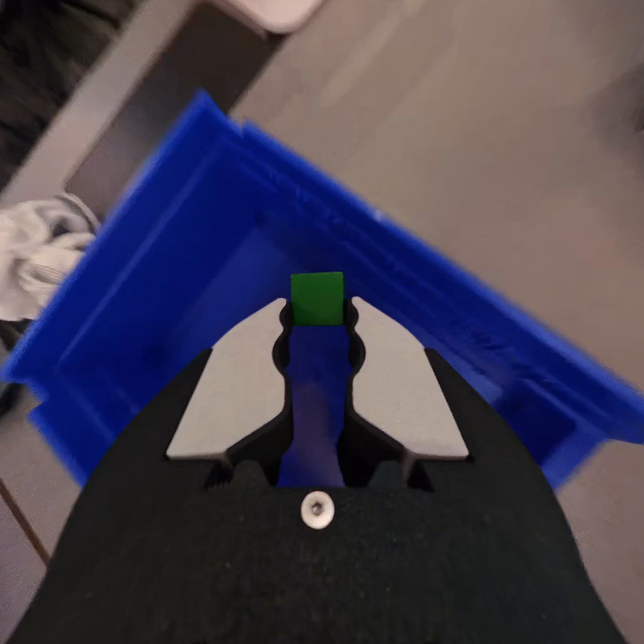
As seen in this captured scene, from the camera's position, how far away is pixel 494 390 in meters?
0.204

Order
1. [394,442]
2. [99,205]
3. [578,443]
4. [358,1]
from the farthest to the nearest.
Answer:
[99,205] → [358,1] → [578,443] → [394,442]

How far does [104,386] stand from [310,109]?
294 mm

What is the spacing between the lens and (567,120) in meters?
0.208

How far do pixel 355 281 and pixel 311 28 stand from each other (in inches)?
9.80

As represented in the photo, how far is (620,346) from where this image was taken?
192mm

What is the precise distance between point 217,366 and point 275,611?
2.39 inches

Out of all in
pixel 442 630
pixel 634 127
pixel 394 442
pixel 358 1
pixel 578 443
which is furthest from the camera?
pixel 358 1

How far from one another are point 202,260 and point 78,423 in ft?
0.460

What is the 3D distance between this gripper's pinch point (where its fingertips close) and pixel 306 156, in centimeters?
17.8

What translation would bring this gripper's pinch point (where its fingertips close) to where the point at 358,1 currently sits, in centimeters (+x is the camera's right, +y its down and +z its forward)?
(3.5, -28.5, 10.6)

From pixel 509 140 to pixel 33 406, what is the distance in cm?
52.3

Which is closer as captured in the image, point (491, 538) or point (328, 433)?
point (491, 538)

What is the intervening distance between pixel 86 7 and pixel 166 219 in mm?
1759

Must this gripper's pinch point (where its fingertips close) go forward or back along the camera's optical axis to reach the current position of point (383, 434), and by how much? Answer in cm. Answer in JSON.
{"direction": "back", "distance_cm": 7.7}

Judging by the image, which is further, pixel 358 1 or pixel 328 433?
pixel 358 1

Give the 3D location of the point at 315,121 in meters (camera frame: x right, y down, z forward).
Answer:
(-0.006, -0.185, 0.250)

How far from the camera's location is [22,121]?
1282 millimetres

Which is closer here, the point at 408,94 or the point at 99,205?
the point at 408,94

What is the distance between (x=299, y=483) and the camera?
22.8 centimetres

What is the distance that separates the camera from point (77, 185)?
0.300 meters

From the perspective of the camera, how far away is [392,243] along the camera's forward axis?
136mm

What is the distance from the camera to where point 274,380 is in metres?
0.080

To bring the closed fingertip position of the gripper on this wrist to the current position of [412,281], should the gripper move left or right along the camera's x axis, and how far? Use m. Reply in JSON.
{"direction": "right", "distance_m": 0.054}

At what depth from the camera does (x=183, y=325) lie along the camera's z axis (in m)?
0.260

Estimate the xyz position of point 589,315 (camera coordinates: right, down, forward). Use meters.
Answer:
(0.195, -0.005, 0.197)

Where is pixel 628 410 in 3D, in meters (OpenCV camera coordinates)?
(0.128, 0.037, 0.112)
